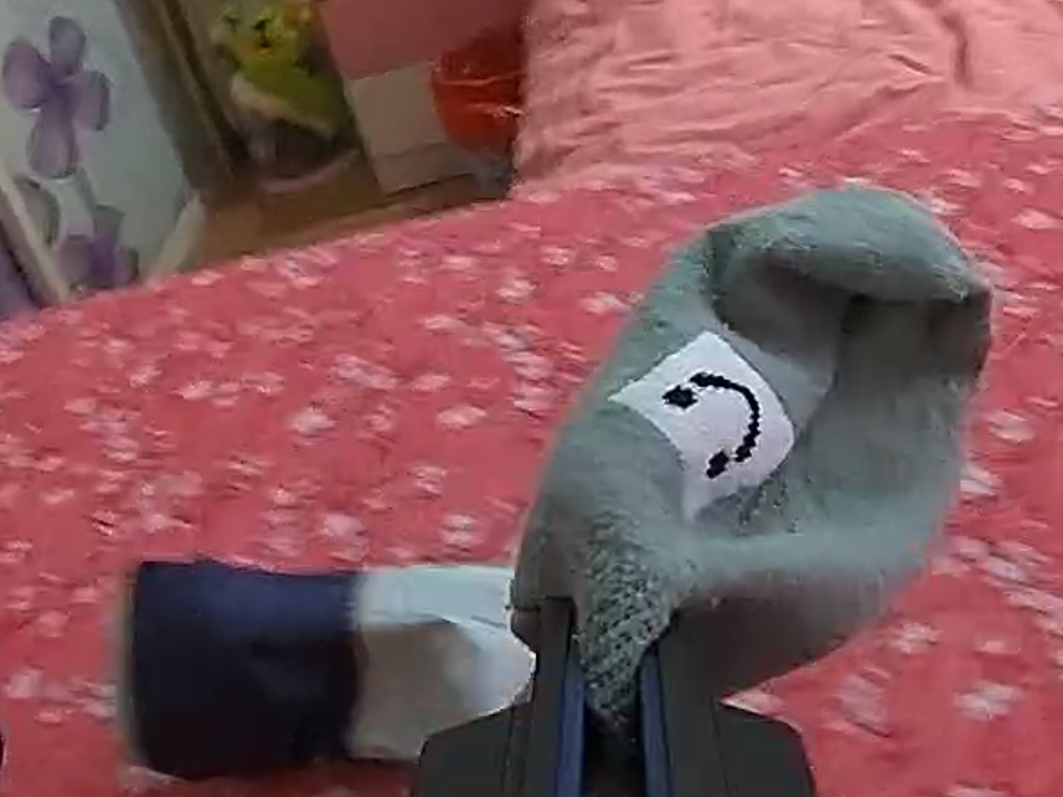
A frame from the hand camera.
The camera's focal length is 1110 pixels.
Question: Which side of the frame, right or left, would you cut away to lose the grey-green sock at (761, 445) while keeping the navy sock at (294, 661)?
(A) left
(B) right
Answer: B

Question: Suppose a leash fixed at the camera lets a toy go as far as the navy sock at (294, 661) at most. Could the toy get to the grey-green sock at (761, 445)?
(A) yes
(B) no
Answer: A

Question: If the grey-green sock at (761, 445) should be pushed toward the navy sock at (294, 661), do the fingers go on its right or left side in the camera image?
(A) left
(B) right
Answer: B

